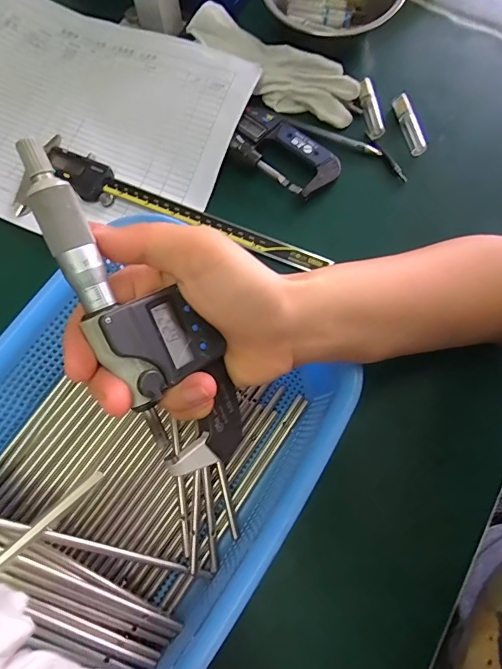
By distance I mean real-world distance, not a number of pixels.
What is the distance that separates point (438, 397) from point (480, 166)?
207 mm

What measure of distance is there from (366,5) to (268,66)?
0.125m

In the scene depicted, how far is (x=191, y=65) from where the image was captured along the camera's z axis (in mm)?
387

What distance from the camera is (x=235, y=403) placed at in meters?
0.224

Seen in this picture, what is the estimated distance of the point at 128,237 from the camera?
7.20 inches

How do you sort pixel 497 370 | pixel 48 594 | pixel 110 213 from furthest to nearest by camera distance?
1. pixel 110 213
2. pixel 497 370
3. pixel 48 594

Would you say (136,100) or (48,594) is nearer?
(48,594)

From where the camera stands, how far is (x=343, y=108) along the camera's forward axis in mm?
395

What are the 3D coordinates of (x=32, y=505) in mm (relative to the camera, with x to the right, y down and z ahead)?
(-154, 121, 292)

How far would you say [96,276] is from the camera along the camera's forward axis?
0.178 m

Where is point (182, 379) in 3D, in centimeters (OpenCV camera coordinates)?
(-3.1, 2.1, 19.1)

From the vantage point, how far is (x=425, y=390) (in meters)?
0.354

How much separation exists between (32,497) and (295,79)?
405 mm

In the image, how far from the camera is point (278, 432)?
313 mm

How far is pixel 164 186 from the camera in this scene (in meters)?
0.380

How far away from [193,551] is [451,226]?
0.338 meters

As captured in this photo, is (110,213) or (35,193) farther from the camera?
(110,213)

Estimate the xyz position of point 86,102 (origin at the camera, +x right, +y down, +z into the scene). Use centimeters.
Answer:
(-15.3, -21.5, 40.3)

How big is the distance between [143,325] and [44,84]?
357mm

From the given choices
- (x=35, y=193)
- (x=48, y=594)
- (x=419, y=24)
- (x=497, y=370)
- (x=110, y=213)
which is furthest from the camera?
(x=419, y=24)

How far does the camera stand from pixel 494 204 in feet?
1.267

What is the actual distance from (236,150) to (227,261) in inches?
9.03
